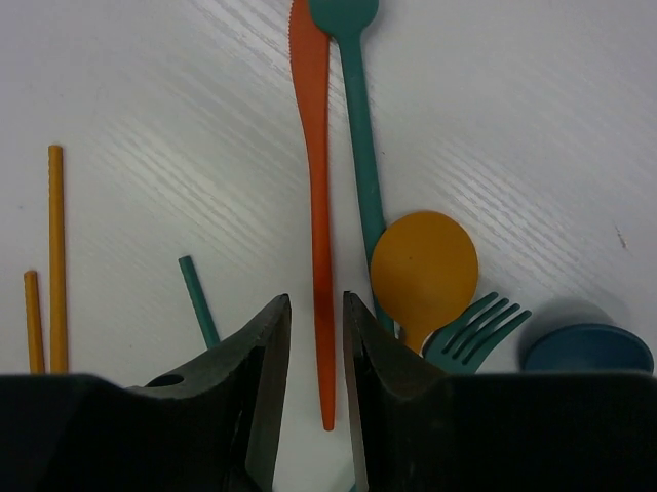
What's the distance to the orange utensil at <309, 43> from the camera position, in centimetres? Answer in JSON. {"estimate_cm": 14.0}
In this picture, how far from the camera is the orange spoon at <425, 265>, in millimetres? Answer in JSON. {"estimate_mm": 150}
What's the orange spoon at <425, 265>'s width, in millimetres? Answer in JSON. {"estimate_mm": 42}
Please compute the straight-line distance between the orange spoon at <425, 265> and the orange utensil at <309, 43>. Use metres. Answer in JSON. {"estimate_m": 0.089}
